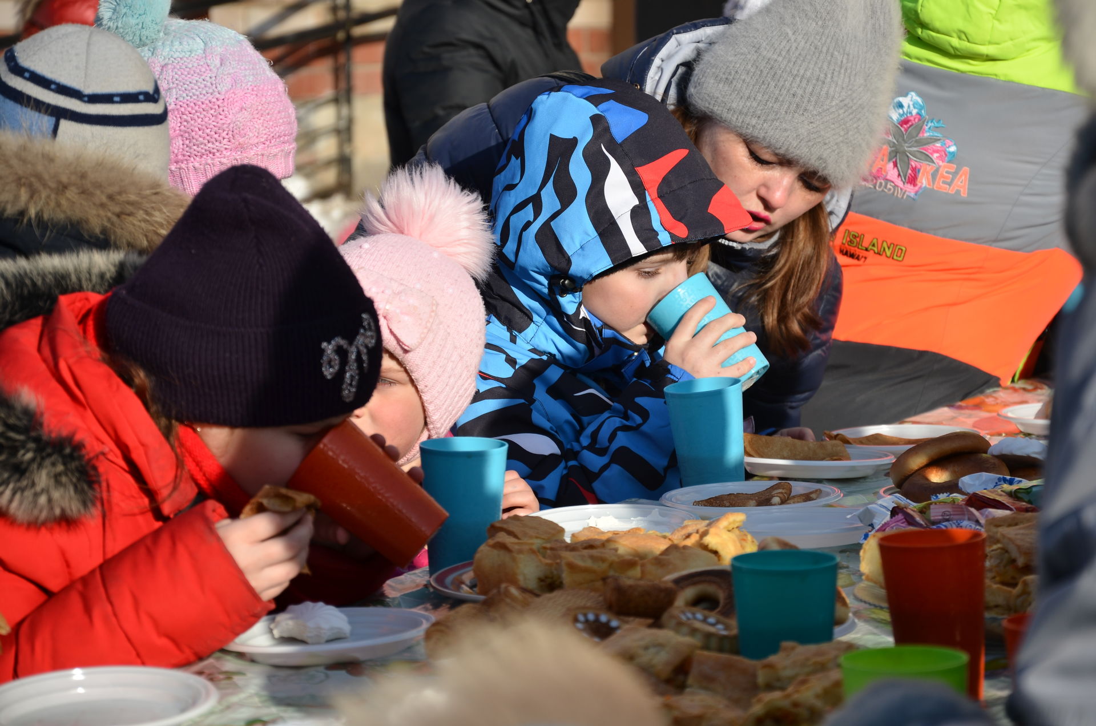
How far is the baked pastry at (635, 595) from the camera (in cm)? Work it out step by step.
Edges: (602, 591), (675, 599)
True size: about 5.8 cm
Size in pixels = sqrt((675 - 602)^2 + (599 - 591)^2) = 73 px
Focal length: about 2590 px
Distance from the camera = focal length * true size / size in pixels = 2590 * 5.8 / 73 = 205.8 cm
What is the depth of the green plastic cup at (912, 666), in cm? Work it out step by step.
Edges: (841, 671), (968, 666)
True size: about 8.9 cm
Size in pixels = sqrt((968 - 841)^2 + (671 - 666)^2) = 127 px
Distance from the camera = focal length * true size / size in pixels = 2590 * 8.9 / 127 = 181.5 cm
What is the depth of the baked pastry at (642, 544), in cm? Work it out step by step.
Edges: (603, 543), (672, 542)
True size: about 5.9 cm
Size in pixels = sqrt((672 - 603)^2 + (543 - 542)^2) = 69 px
Distance from the camera = focal length * true size / size in pixels = 2590 * 5.9 / 69 = 221.5 cm
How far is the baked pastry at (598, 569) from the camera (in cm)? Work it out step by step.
Edges: (561, 572), (640, 568)
True size: about 6.6 cm
Size in pixels = sqrt((640 - 561)^2 + (572 - 568)^2) = 79 px
Distance from the camera = focal length * true size / size in pixels = 2590 * 6.6 / 79 = 216.4 cm
